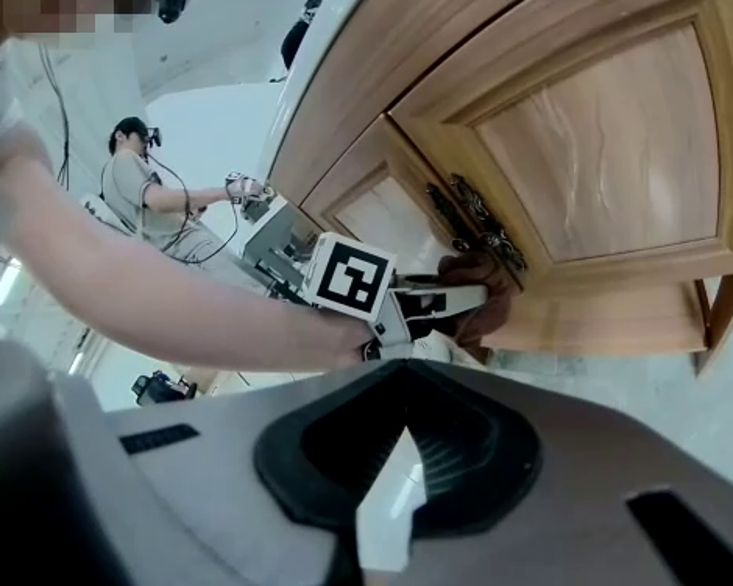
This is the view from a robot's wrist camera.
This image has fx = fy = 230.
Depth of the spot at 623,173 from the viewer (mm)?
90
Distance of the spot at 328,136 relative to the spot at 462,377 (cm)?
25.2
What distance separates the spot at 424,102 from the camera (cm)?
13.6
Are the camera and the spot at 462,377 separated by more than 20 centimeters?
no
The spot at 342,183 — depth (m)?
0.275
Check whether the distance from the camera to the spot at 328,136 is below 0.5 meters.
yes
